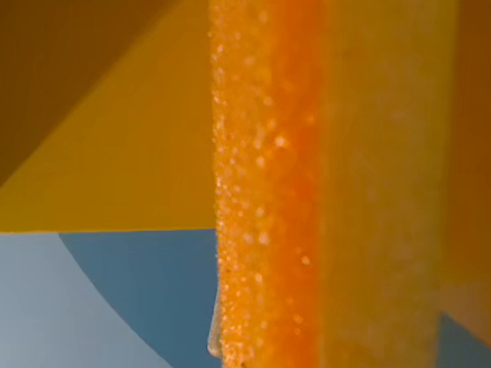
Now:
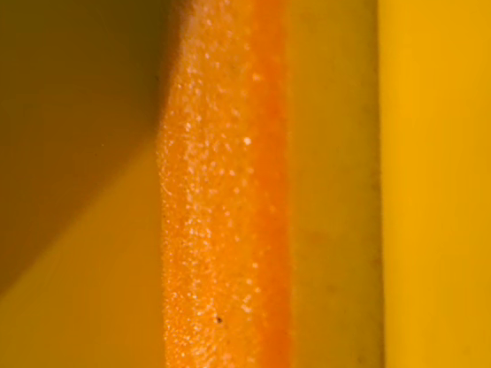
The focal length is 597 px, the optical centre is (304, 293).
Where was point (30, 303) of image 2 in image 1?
[119, 90]
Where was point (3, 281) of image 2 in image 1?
[89, 62]
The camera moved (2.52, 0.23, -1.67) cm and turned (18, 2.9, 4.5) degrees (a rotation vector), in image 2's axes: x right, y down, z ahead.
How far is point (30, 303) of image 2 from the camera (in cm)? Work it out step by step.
Same point in image 1: (119, 90)
Lens distortion: small, but non-square pixels can throw off triangulation
Depth ≈ 20.0 cm
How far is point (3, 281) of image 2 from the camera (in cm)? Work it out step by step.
Same point in image 1: (89, 62)
Lens distortion: small, but non-square pixels can throw off triangulation
Depth ≈ 19.8 cm
